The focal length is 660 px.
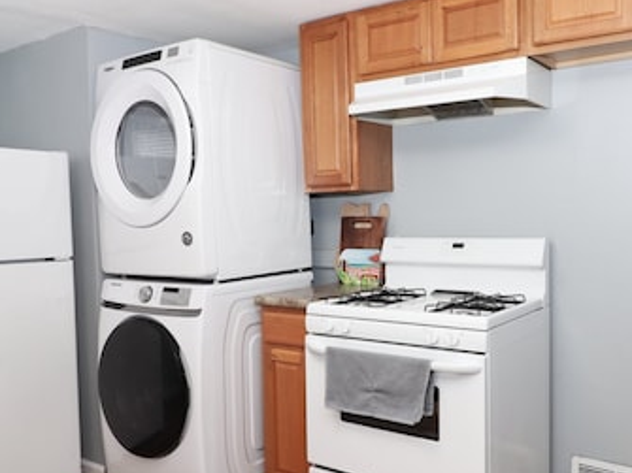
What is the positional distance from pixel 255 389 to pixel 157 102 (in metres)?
1.30

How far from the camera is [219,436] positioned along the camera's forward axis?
275 cm

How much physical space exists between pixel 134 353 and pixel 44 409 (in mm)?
524

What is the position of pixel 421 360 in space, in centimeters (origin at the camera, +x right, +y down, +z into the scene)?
(36, 42, 221)

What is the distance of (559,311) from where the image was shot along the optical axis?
8.81 feet

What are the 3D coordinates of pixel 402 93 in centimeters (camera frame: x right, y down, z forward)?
(34, -56, 264)

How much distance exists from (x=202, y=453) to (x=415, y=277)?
119cm

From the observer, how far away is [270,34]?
331 centimetres

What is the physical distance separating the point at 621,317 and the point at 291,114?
1678mm

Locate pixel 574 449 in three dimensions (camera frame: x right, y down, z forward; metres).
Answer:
(1.06, 0.87, 2.66)

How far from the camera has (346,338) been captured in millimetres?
2455

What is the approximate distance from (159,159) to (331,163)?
29.4 inches

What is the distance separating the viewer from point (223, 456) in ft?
9.08

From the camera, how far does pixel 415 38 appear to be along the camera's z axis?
106 inches

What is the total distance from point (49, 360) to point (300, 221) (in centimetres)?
130

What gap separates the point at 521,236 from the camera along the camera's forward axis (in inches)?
109

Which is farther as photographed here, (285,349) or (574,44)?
(285,349)

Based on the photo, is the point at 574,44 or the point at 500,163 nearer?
the point at 574,44

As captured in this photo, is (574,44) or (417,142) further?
(417,142)

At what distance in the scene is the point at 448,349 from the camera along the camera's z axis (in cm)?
219

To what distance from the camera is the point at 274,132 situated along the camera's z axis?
302cm
